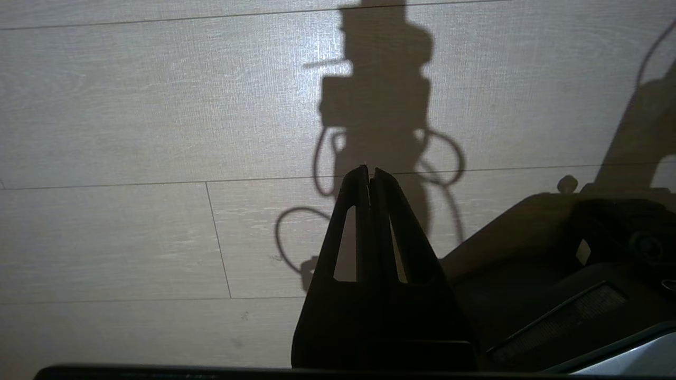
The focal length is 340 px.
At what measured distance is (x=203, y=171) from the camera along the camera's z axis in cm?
45.8

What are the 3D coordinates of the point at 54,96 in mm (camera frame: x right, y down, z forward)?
(-358, -124, 427)

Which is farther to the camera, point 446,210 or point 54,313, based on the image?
point 54,313

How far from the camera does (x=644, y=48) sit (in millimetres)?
390

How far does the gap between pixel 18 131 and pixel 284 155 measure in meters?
0.35

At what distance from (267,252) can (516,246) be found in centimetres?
36.4

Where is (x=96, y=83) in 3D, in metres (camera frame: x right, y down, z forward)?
(-0.300, -0.138, 0.419)

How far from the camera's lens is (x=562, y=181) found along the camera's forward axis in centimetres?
45.5

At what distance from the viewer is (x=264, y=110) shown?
42.6 cm

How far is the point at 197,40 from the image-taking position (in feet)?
1.30

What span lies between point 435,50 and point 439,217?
21.7 cm

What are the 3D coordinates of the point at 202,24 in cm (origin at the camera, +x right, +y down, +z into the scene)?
(-15.6, -19.6, 39.0)

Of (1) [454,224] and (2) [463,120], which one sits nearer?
(2) [463,120]

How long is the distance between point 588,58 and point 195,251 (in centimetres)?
57.2

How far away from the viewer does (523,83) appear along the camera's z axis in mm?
408

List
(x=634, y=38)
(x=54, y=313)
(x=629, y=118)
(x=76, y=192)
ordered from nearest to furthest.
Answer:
(x=634, y=38), (x=629, y=118), (x=76, y=192), (x=54, y=313)

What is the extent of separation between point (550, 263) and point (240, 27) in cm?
50.6

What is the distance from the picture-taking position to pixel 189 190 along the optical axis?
18.49 inches

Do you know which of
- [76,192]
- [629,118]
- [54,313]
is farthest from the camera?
[54,313]

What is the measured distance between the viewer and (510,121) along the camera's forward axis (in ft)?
1.40

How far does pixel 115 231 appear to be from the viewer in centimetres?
50.1

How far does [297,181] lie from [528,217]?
325mm

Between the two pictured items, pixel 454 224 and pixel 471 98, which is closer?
pixel 471 98
